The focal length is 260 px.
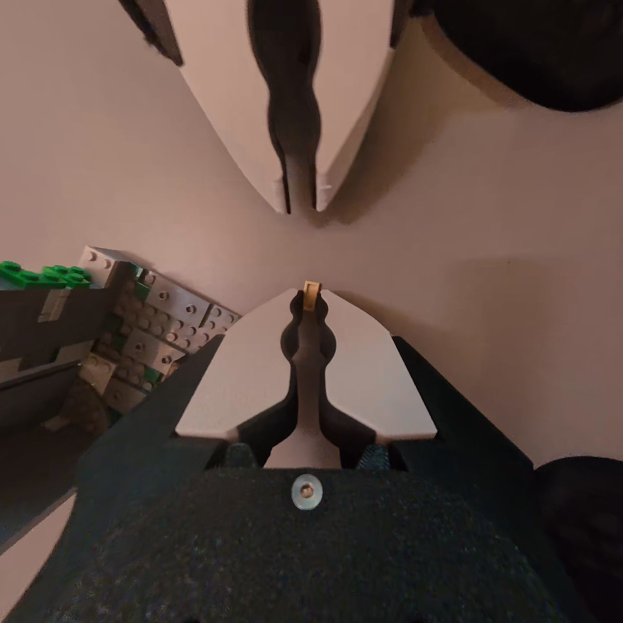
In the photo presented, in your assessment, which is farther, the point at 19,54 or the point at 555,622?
the point at 19,54

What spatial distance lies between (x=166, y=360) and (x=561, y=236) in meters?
0.225

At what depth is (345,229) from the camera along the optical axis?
144 mm

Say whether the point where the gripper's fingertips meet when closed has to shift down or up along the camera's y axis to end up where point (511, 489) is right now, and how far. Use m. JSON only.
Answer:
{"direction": "down", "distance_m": 0.046}

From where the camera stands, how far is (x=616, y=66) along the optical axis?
11.7 cm

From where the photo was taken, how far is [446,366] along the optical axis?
14.9 cm

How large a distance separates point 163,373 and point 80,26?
189 mm

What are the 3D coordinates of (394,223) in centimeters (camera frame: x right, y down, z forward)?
(4.5, -4.8, 14.2)

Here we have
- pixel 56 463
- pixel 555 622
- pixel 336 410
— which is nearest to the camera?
pixel 555 622

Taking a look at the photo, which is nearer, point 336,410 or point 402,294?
point 336,410

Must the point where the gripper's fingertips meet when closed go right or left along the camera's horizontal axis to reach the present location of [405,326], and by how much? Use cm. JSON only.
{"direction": "right", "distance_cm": 5.4}

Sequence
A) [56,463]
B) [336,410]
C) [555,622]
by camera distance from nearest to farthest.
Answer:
1. [555,622]
2. [336,410]
3. [56,463]

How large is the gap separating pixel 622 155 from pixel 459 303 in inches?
4.32

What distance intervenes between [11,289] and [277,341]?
3.87 inches

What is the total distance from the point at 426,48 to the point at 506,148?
0.215 ft

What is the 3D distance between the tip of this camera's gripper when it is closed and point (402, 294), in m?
0.052

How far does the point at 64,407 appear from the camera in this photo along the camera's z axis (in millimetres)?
146

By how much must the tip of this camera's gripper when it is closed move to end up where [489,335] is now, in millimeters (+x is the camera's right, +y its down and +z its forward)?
(101, 23, 3)

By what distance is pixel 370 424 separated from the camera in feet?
0.214

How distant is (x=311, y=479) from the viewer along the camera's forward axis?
0.051 m

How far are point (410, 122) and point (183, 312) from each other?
0.520 feet

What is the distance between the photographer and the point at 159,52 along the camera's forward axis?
13.3cm

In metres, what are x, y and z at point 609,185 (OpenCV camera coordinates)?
(0.156, -0.066, 0.137)

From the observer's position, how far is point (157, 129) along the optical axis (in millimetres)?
141

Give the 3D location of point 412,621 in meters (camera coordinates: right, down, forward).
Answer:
(0.014, 0.043, 0.036)

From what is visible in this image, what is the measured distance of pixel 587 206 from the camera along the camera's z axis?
138 mm
